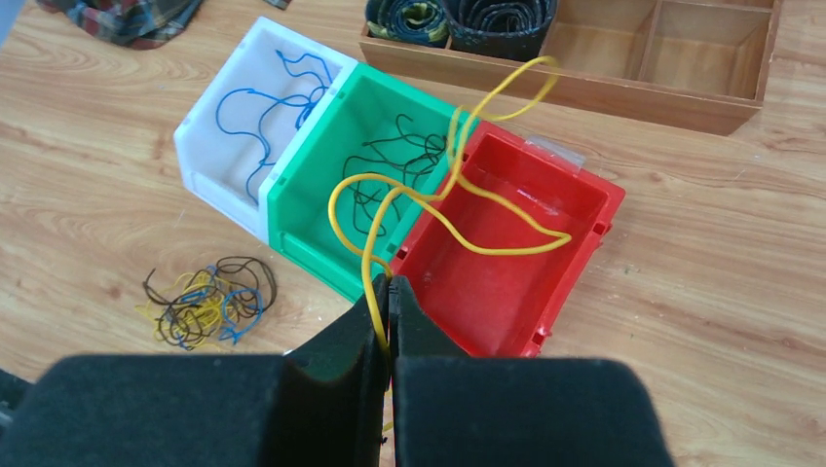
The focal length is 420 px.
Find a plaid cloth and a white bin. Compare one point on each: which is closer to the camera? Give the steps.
Plaid cloth: pixel (132, 23), depth ≈ 50.6 cm
White bin: pixel (219, 156), depth ≈ 43.1 cm
Compare the depths: 43.1 < 50.6
Closer: white bin
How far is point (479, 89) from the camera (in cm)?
41.7
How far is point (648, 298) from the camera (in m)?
0.35
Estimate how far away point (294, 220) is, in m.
0.38
